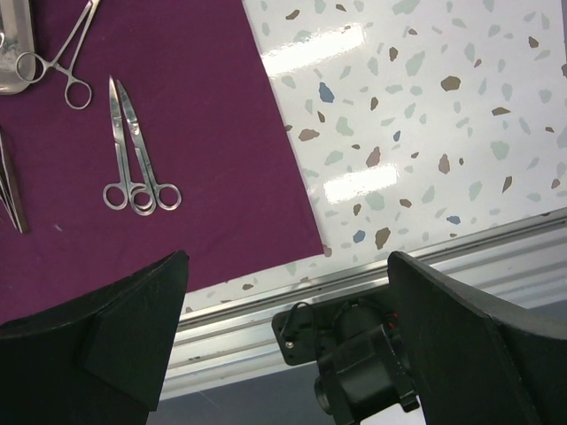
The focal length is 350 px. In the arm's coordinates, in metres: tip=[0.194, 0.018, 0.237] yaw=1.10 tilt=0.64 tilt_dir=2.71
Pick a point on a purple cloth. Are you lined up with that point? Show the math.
Purple cloth: at (183, 57)
Going straight down, the gripper lands at: (295, 185)
Offset right in the image ≈ -0.109 m
Offset up in the image ≈ 0.125 m
Image right, in the arm's axes = (cos(yaw), sin(yaw)) = (cos(1.10), sin(1.10)) = (0.454, 0.891)
Image up, in the arm's axes = (-sin(yaw), cos(yaw)) = (-0.891, 0.454)
Move = offset right × image right + offset up × image up = -0.109 × (0.454, 0.891) + 0.125 × (-0.891, 0.454) = (-0.161, -0.040) m
Goal = tip + move = (0.194, 0.018) + (-0.161, -0.040) = (0.033, -0.022) m
Distance to move = √((-0.161)² + (-0.040)²) = 0.166 m
Lined up (within 0.02 m)? 0.166 ≥ 0.02, so no
